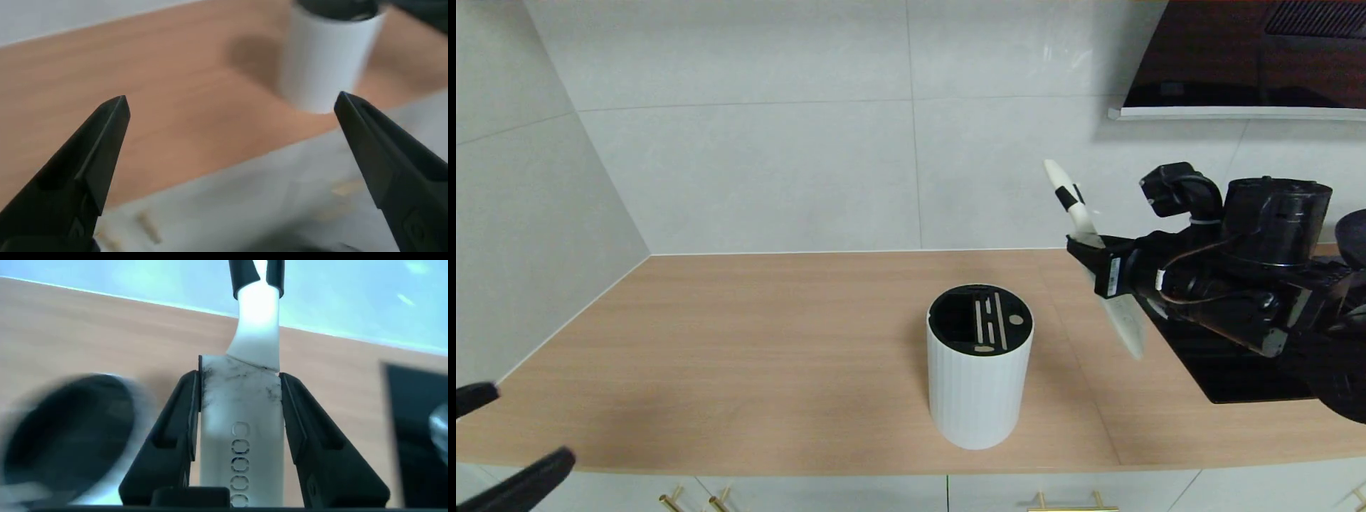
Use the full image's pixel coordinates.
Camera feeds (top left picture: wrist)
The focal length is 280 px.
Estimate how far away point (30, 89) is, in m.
0.622
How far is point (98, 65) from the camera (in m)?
0.668
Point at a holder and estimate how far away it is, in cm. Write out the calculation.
Pixel: (326, 44)
Edge pixels: (287, 38), (369, 55)
Span in the image = sqrt((369 - 287)^2 + (55 - 38)^2) = 84 px
True span: about 13.5 cm
Distance = focal length * true span / span in the image = 280 * 13.5 / 84 = 45.0 cm
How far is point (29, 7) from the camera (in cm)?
72.5
